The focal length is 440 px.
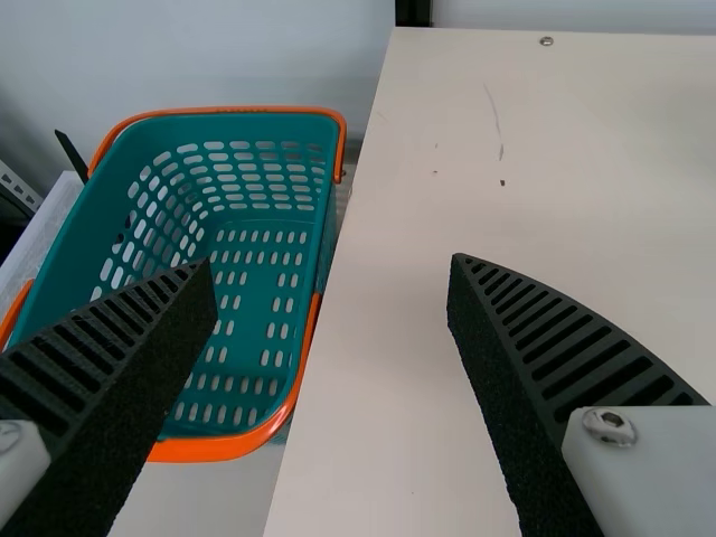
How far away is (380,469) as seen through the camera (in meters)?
0.269

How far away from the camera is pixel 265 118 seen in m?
0.521

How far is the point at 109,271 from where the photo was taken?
47.2cm

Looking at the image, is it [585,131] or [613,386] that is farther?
[585,131]

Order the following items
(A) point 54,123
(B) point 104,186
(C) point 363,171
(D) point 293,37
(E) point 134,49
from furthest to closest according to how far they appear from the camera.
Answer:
(A) point 54,123, (E) point 134,49, (D) point 293,37, (B) point 104,186, (C) point 363,171

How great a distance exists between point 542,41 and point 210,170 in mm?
433

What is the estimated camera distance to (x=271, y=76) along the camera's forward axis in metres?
0.655

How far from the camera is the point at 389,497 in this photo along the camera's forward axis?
0.261 meters

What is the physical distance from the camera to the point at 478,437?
0.274 metres

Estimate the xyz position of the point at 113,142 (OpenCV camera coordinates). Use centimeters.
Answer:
(-27.9, -13.6, 49.4)

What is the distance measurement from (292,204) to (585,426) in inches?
23.28

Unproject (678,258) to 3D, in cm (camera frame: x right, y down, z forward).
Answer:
(24.2, -0.2, 32.6)

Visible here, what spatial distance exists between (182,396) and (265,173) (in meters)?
0.305

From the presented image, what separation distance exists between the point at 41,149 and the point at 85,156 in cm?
9.8

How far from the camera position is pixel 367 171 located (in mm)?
394

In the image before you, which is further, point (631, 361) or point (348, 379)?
point (348, 379)

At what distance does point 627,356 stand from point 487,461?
214 millimetres

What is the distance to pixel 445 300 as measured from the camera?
1.064 ft

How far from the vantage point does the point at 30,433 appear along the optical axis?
6.5 cm

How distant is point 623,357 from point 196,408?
1.749 ft

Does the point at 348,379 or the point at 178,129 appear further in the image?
the point at 178,129

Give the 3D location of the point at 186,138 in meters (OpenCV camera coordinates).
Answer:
(-0.216, -0.156, 0.547)

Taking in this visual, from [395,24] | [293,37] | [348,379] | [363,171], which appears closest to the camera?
[348,379]
